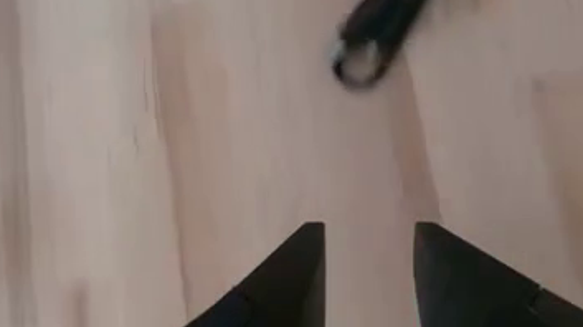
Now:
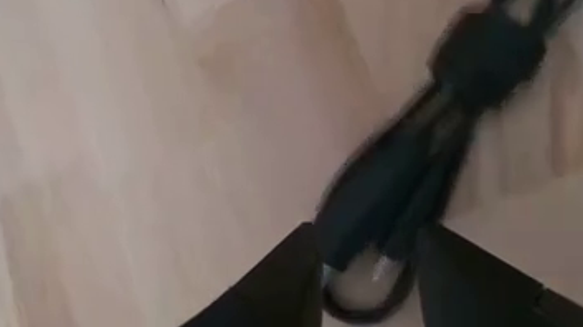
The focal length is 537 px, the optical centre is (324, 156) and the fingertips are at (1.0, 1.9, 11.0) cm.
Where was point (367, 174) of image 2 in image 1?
[372, 4]
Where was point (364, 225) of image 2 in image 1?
[366, 29]
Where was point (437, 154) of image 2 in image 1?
out of view
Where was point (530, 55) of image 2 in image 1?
out of view
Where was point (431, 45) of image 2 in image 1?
out of view
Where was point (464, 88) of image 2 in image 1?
out of view
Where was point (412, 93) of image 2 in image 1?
out of view
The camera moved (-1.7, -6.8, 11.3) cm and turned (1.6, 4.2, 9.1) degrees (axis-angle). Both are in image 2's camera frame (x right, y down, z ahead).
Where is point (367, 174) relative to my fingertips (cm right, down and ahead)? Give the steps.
In image 1: (372, 4)
Lens distortion: small
Corrected for the turn = (372, 4) rotated by (-1.6, -4.2, -9.1) degrees = (309, 18)
Disparity in y = 18 − 174 = -156 px
Pixels from centre = 18 − 156 = -138 px
Depth = (focal length × move down − pixels from centre × move ahead) ÷ disparity = (537 × (-6.8) − (-138) × 11.3) ÷ (-156) = (-3651.6 − (-1559.4)) ÷ (-156) = -2092.2 ÷ (-156) = 13.4 cm
Right of the camera = (x − centre x) × depth ÷ focal length = (367 − 324) × 13.4 ÷ 537 = 1.1 cm
Down from the camera = (y − centre y) × depth ÷ focal length = (174 − 156) × 13.4 ÷ 537 = 0.4 cm
Offset = (right, down, depth) − fingertips = (1.1, 0.4, 13.4) − (1.0, 1.9, 11.0) = (0.1, -1.5, 2.4) cm
Between the fingers? no
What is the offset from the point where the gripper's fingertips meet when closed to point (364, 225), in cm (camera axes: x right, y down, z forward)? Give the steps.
In image 1: (366, 29)
Lens distortion: small
Corrected for the turn = (366, 29) rotated by (-1.6, -4.2, -9.1) degrees = (307, 43)
Disparity in y = 43 − 225 = -182 px
Pixels from centre = 43 − 156 = -113 px
Depth = (focal length × move down − pixels from centre × move ahead) ÷ disparity = (537 × (-6.8) − (-113) × 11.3) ÷ (-182) = (-3651.6 − (-1276.9)) ÷ (-182) = -2374.7 ÷ (-182) = 13.0 cm
Right of the camera = (x − centre x) × depth ÷ focal length = (364 − 324) × 13.0 ÷ 537 = 1.0 cm
Down from the camera = (y − centre y) × depth ÷ focal length = (225 − 156) × 13.0 ÷ 537 = 1.7 cm
Offset = (right, down, depth) − fingertips = (1.0, 1.7, 13.0) − (1.0, 1.9, 11.0) = (0.0, -0.2, 2.0) cm
Between the fingers? no
